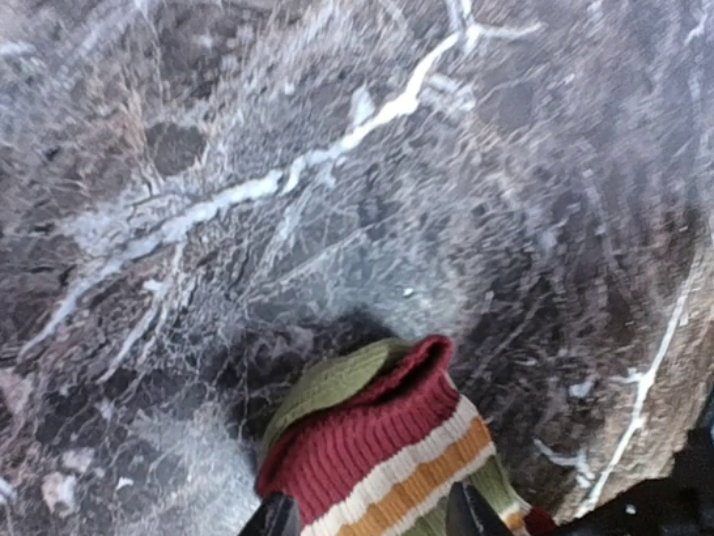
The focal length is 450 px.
[request] Which is nearer to the camera, would you say: the spot at pixel [136, 500] or the spot at pixel [583, 55]?
A. the spot at pixel [136, 500]
B. the spot at pixel [583, 55]
[reply] A.
[request] Which one is more in the foreground, the spot at pixel [43, 218] or the spot at pixel [209, 398]?
A. the spot at pixel [209, 398]
B. the spot at pixel [43, 218]
[reply] B.
[request] How far back is the spot at pixel [196, 21] relative to the spot at pixel [270, 505], as seen by the camera?
A. 7cm
B. 4cm
[reply] B.
[request] How far away does the spot at pixel [50, 75] sit from the point where this was shot?
A. 10cm
B. 21cm
C. 44cm
D. 92cm
[reply] A.
[request] What's the spatial distance between the spot at pixel [43, 218] and the spot at pixel [270, 505]?
A. 15cm
B. 9cm
C. 23cm
D. 6cm
[reply] B.
